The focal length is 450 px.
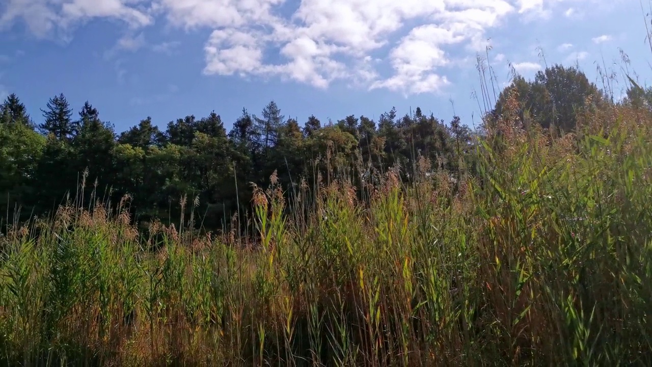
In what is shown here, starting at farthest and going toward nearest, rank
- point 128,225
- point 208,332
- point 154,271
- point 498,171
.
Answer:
point 128,225 > point 154,271 > point 208,332 > point 498,171

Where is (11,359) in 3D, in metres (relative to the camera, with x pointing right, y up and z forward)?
(-2.58, -1.44, 3.70)

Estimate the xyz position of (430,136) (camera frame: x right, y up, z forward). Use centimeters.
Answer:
(102, 46, 444)

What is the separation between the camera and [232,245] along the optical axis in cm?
401

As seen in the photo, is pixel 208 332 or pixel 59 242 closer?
pixel 208 332

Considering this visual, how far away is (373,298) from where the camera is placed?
8.52 ft

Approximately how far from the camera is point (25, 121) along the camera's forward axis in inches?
1688

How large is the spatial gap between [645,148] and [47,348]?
4.21m

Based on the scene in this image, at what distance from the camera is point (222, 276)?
3.38 meters

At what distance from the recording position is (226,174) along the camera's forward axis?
17.5 m

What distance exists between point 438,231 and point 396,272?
1.03 ft

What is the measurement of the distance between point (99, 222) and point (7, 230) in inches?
71.3

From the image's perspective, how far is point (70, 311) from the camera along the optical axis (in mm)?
3928

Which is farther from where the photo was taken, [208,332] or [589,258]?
[208,332]

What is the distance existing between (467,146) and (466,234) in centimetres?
63

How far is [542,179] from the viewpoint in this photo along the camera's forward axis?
2137mm

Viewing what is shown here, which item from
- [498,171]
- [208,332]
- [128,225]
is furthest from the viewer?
[128,225]

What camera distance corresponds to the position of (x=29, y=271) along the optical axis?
167 inches

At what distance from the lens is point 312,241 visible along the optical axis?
10.3ft

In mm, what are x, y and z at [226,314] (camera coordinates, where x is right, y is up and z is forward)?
(-698, -920, 3178)

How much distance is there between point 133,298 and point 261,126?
60.5 ft

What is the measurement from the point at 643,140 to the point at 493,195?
0.67 metres

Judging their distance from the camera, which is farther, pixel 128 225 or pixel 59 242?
pixel 128 225
